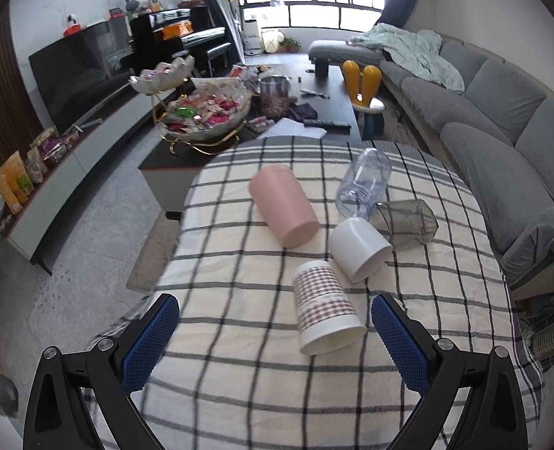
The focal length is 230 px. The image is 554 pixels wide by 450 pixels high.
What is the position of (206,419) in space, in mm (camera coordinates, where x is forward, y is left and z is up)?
(179, 77, -212)

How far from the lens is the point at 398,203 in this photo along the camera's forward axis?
311 mm

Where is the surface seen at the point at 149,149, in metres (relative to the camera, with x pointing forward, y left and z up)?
(1.517, 0.967, 0.578)

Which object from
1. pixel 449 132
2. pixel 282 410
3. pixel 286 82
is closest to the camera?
pixel 282 410

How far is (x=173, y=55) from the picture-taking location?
164.0 centimetres

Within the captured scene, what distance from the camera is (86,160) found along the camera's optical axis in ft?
3.545

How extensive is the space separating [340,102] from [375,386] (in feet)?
3.206

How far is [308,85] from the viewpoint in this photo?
1023mm

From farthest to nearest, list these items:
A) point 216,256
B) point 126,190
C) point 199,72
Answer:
point 199,72, point 126,190, point 216,256

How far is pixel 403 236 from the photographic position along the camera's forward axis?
32.4 cm

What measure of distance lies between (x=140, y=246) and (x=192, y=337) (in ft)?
2.898

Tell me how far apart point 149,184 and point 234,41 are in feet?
9.415

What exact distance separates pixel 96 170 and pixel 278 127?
1325 mm

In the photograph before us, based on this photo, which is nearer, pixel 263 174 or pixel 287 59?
pixel 263 174

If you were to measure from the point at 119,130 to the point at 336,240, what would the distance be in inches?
69.99

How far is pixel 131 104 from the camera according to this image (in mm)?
1385

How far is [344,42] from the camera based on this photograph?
2003 mm

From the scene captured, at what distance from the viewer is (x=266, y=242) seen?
341mm

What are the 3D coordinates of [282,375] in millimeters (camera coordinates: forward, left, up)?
(226, -7, -171)

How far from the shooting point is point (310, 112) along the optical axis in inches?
29.72

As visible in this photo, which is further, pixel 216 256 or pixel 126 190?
pixel 126 190

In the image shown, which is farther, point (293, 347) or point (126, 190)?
point (126, 190)

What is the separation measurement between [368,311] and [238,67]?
1.200 metres
